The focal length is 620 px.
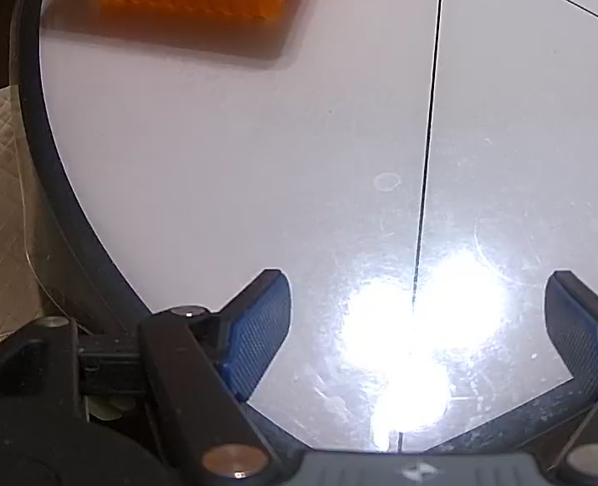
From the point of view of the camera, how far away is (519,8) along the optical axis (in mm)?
457

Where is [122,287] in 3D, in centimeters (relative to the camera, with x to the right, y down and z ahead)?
(-10.5, 2.9, 36.1)

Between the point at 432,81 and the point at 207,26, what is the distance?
17.8 cm

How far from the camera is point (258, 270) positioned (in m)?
0.36

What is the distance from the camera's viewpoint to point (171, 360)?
91mm

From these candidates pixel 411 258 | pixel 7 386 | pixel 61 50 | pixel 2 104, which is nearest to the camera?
pixel 7 386

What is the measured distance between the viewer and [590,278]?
1.142 ft

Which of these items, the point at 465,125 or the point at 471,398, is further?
the point at 465,125

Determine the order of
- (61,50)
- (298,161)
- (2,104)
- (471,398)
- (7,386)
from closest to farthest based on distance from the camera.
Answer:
(7,386), (471,398), (298,161), (61,50), (2,104)

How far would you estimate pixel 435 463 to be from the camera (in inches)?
2.53

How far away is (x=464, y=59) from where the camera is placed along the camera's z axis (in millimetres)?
432

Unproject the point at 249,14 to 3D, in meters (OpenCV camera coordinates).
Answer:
(-0.041, -0.169, 0.446)

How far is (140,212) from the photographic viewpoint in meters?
0.38

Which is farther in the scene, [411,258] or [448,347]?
[411,258]

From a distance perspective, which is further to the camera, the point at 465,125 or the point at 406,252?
the point at 465,125

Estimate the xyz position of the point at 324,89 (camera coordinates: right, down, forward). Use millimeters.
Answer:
(16, -106, 423)

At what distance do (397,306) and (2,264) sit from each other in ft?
1.87

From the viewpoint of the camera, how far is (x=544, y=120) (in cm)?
40.4

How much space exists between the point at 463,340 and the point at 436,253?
57 mm

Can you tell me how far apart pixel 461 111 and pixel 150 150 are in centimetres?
21.3

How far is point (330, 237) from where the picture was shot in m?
0.37

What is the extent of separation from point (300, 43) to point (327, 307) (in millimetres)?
206

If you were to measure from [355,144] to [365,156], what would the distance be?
0.01 m
